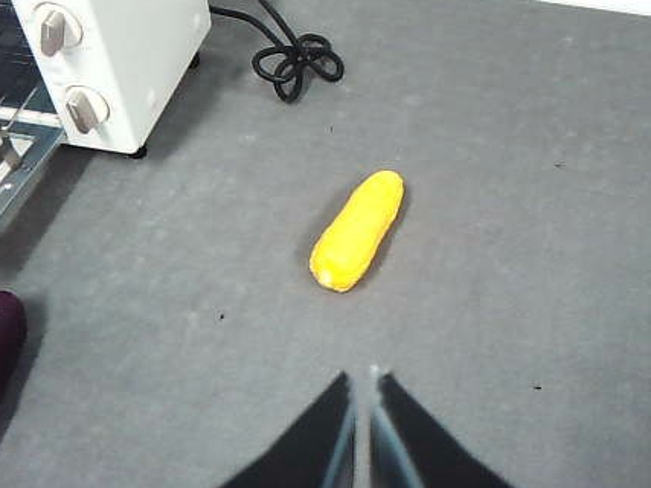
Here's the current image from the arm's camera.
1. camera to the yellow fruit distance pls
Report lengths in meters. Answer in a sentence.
The picture puts the yellow fruit at a depth of 0.548 metres.
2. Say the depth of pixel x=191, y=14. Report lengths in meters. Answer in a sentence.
Relative to the camera, pixel x=191, y=14 sits at a depth of 0.673 metres.
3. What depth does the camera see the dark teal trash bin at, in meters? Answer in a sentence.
I don't see any dark teal trash bin in this image.
